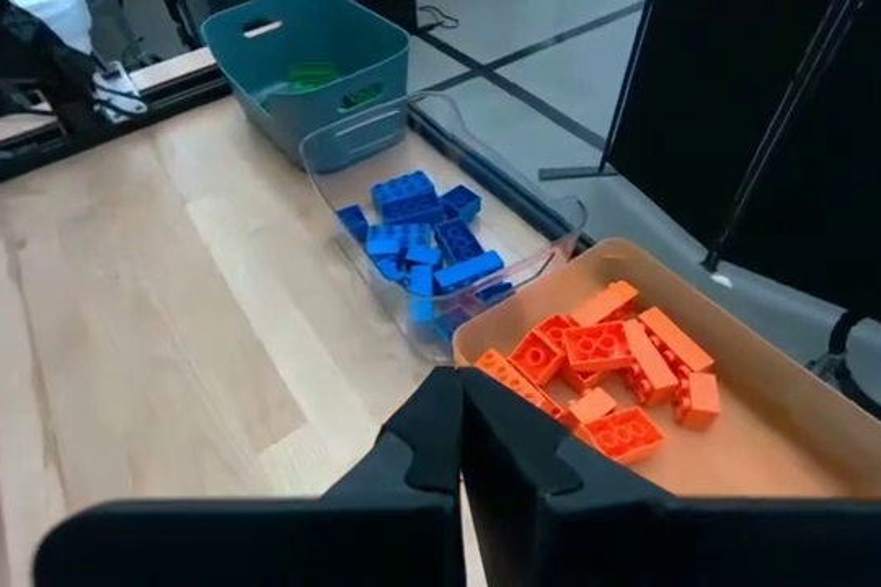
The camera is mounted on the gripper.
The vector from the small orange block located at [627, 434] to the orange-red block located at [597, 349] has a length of seventy millimetres.
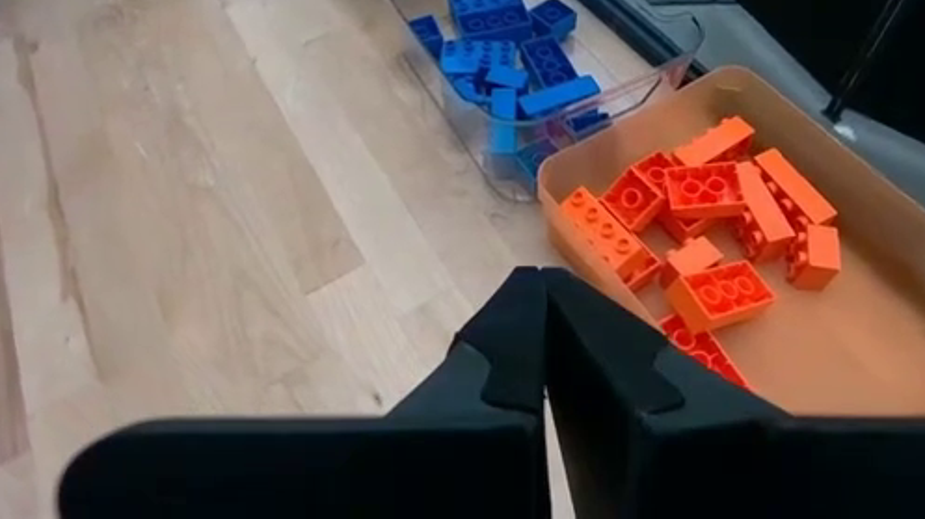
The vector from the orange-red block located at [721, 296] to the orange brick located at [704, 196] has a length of seventy-two millimetres.
